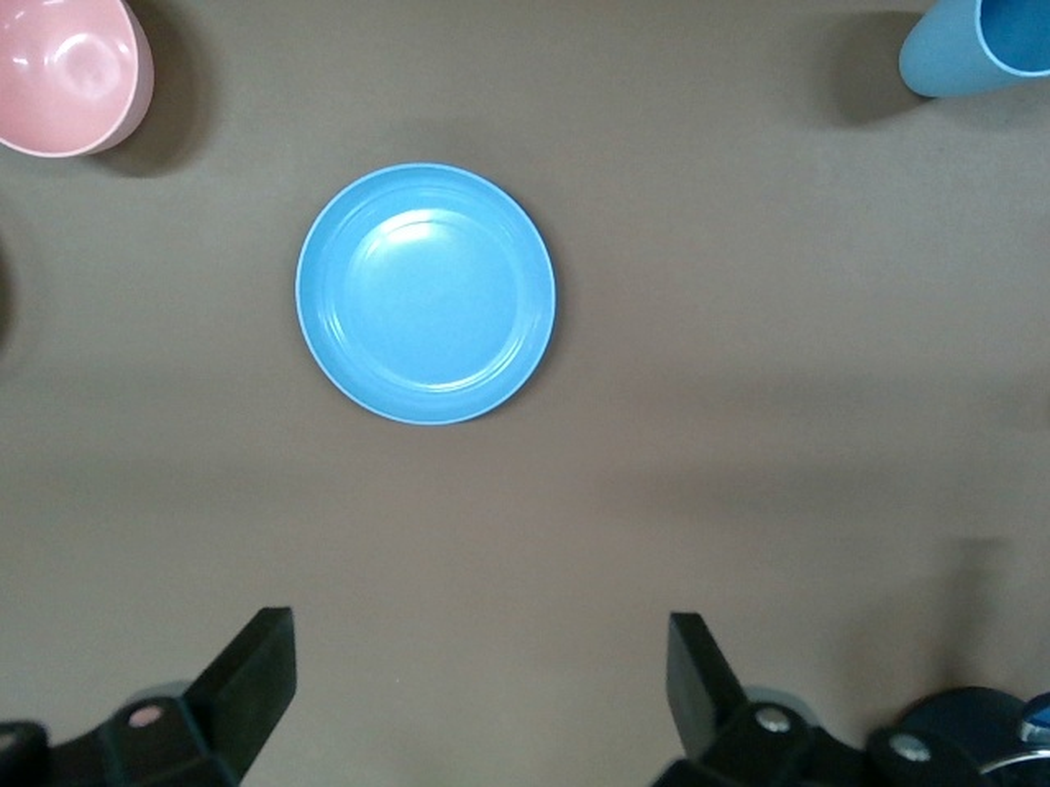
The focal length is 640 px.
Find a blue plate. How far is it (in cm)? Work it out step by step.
Position in the image: (424, 282)
Edge pixels: (426, 164), (426, 423)
Size in pixels = 423 − 164 = 259 px
Real size ≈ 19.9 cm
Distance = focal length × real size / size in pixels = 640 × 19.9 / 259 = 49.2 cm
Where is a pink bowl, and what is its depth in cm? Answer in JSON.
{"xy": [74, 56], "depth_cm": 46.2}
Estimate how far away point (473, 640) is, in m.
0.58
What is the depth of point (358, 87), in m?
0.47
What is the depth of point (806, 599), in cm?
56.3
